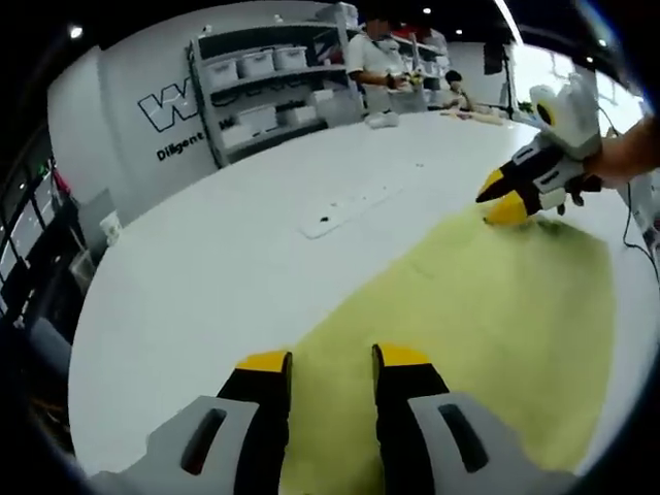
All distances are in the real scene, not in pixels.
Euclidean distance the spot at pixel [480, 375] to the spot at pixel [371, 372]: 65 mm
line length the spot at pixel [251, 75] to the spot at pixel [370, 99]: 1079 mm
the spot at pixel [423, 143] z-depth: 491 mm
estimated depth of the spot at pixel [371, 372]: 106 mm
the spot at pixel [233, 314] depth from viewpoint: 167 mm
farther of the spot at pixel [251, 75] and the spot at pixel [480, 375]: the spot at pixel [251, 75]
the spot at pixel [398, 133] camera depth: 614 mm
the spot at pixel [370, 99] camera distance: 1152 mm
